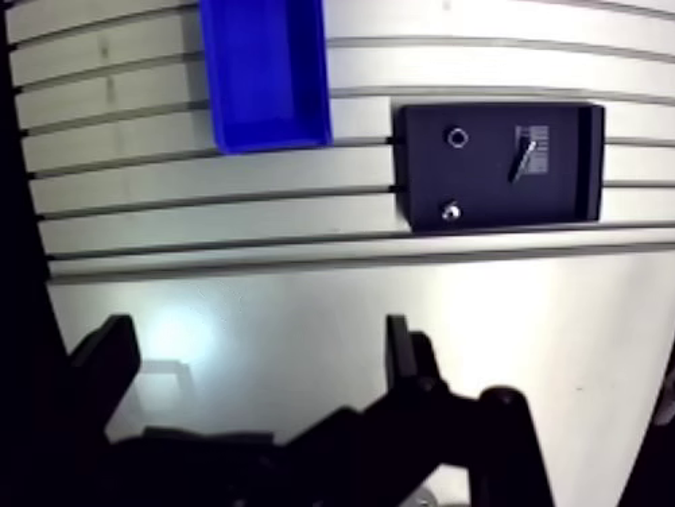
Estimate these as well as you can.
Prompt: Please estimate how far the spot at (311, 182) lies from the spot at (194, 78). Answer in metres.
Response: Looks like 0.160 metres.

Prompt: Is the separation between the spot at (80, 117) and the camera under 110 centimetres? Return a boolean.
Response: True

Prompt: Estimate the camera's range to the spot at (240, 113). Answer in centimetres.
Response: About 48.9 centimetres.

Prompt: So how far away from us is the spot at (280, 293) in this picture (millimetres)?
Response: The spot at (280, 293) sits about 553 millimetres away.

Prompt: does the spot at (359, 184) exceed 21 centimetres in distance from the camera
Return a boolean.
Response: True

